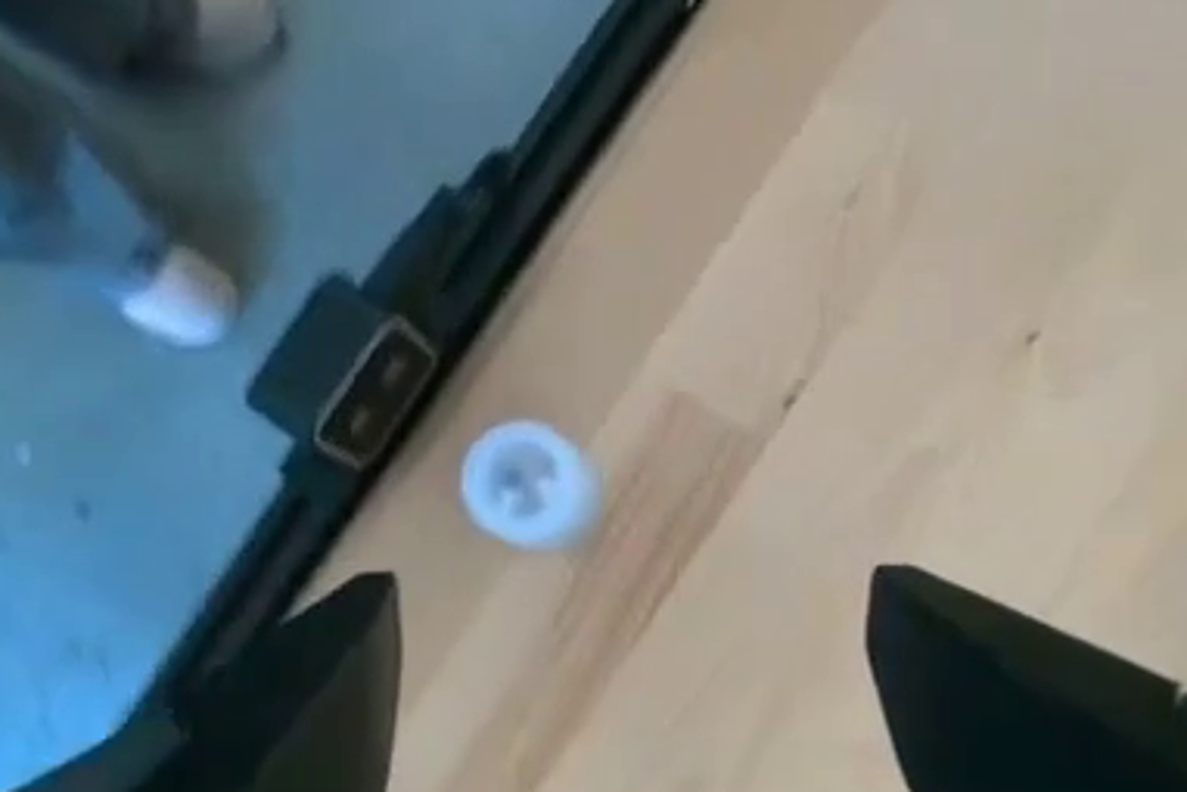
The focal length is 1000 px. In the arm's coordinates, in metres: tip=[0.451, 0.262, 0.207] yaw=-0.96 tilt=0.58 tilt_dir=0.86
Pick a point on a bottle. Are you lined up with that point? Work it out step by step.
Bottle: at (526, 479)
Where the gripper would land: (692, 637)
Error right in the picture: about -0.042 m
Error up in the picture: about 0.041 m
Picture right, in the arm's axes = (cos(yaw), sin(yaw)) = (cos(-0.96), sin(-0.96)) = (0.574, -0.819)
Picture up, in the arm's axes = (-sin(yaw), cos(yaw)) = (0.819, 0.574)
Move = error right * picture right + error up * picture up = -0.042 * (0.574, -0.819) + 0.041 * (0.819, 0.574) = (0.009, 0.058) m
Goal = tip + move = (0.451, 0.262) + (0.009, 0.058) = (0.460, 0.320) m
Distance to move = sqrt(0.009^2 + 0.058^2) = 0.059 m
Lined up (within 0.02 m)? 0.059 >= 0.02, so no
